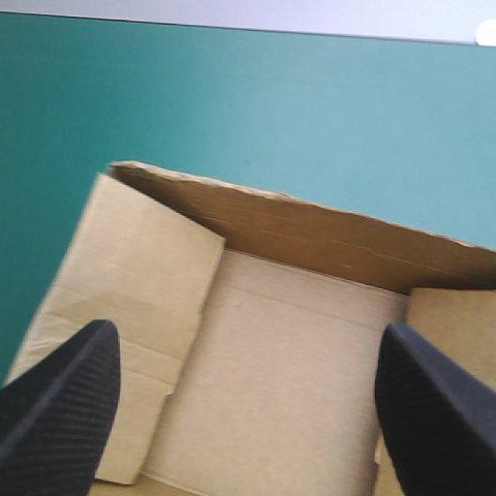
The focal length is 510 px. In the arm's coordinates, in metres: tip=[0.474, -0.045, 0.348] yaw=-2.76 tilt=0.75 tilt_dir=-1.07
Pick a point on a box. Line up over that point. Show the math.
Box: pixel (251, 300)
Where the gripper would land: (281, 405)
Error right in the picture ≈ -0.021 m
Error up in the picture ≈ 0.075 m
Picture right, in the arm's axes = (cos(yaw), sin(yaw)) = (cos(-2.76), sin(-2.76)) = (-0.928, -0.372)
Picture up, in the arm's axes = (-sin(yaw), cos(yaw)) = (0.372, -0.928)
Move = error right · picture right + error up · picture up = -0.021 · (-0.928, -0.372) + 0.075 · (0.372, -0.928) = (0.047, -0.062) m
New position = tip + move = (0.474, -0.045) + (0.047, -0.062) = (0.521, -0.107) m
Length of the move = √(0.047² + (-0.062)²) = 0.078 m
Lined up before moving (within 0.02 m)? 0.078 ≥ 0.02, so no
